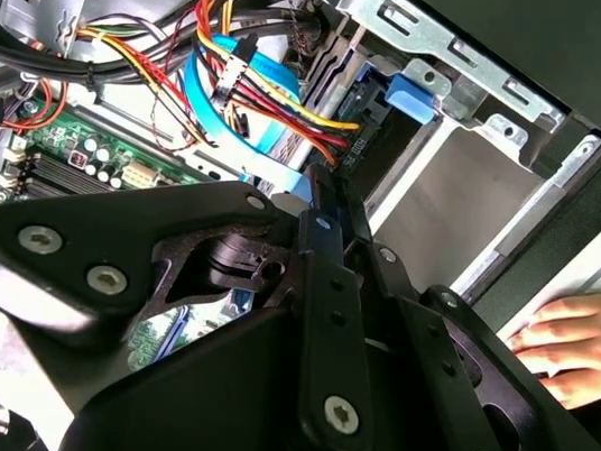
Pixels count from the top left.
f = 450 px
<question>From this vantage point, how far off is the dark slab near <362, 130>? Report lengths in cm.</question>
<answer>15.4 centimeters.</answer>
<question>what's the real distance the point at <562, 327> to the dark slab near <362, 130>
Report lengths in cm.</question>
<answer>32.0 centimeters.</answer>
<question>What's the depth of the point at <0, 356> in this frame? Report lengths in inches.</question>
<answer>2.8 inches.</answer>
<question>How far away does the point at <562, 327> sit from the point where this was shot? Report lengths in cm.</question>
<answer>37.3 centimeters.</answer>
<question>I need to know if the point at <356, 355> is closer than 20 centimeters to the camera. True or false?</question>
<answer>True.</answer>
